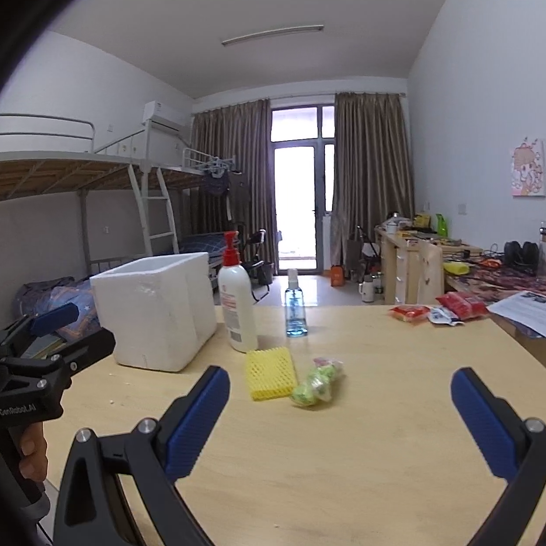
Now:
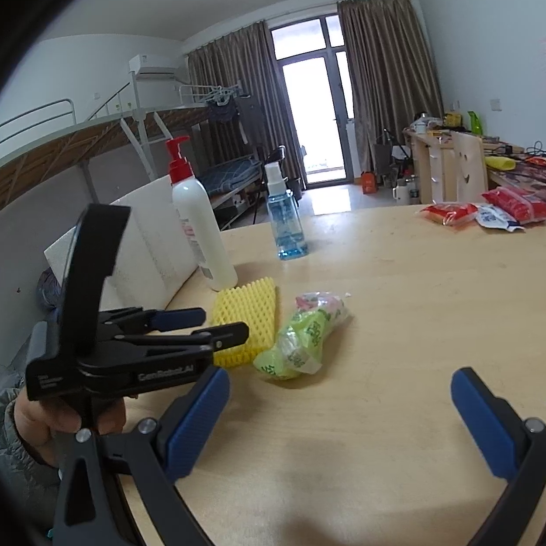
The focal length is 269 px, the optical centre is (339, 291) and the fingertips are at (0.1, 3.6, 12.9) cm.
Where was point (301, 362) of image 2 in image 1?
[323, 392]
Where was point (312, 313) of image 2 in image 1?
[328, 367]
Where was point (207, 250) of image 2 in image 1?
[243, 321]
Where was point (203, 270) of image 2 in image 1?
[232, 334]
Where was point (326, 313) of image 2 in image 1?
[335, 368]
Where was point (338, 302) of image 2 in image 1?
[340, 364]
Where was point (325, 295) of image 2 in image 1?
[332, 359]
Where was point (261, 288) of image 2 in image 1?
[281, 353]
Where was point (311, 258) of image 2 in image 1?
[310, 338]
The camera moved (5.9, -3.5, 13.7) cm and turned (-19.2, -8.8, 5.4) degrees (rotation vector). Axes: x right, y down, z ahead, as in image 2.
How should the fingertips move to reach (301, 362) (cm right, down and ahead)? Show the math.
In image 1: (323, 392)
Lens distortion: small
With the camera's turn undone = (323, 392) rotated by (19.2, 8.8, -5.4) degrees = (369, 297)
Shift in x = 369 - 301 = 68 px
Pixels from centre = 369 - 339 = 30 px
Depth = (focal length · move right - pixels from centre · move ahead) / shift = (269 · 5.9 - 30 · 13.7) / 68 = (1587.1 - 411) / 68 = 1176.1 / 68 = 17.3 cm
Right of the camera ≈ -2.6 cm
Down from the camera ≈ 4.7 cm
From the fingertips = (right, down, depth) - fingertips = (-2.6, 4.7, 17.3) - (0.1, 3.6, 12.9) = (-2.7, 1.1, 4.4) cm
Would closing now pinch that exact spot? no
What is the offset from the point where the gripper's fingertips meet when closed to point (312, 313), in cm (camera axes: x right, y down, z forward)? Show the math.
In image 1: (328, 367)
Lens distortion: small
With the camera's turn undone = (328, 367) rotated by (19.2, 8.8, -5.4) degrees = (372, 274)
Shift in x = 372 - 312 = 60 px
Pixels from centre = 372 - 339 = 33 px
Depth = (focal length · move right - pixels from centre · move ahead) / shift = (269 · 5.9 - 33 · 13.7) / 60 = (1587.1 - 452.1) / 60 = 1135 / 60 = 18.9 cm
Right of the camera = (x - centre x) · depth / focal length = (312 - 339) · 18.9 / 269 = -1.9 cm
Down from the camera = (y - centre y) · depth / focal length = (313 - 291) · 18.9 / 269 = 1.5 cm
From the fingertips = (right, down, depth) - fingertips = (-1.9, 1.5, 18.9) - (0.1, 3.6, 12.9) = (-2.0, -2.1, 6.0) cm
Would closing now pinch that exact spot? no
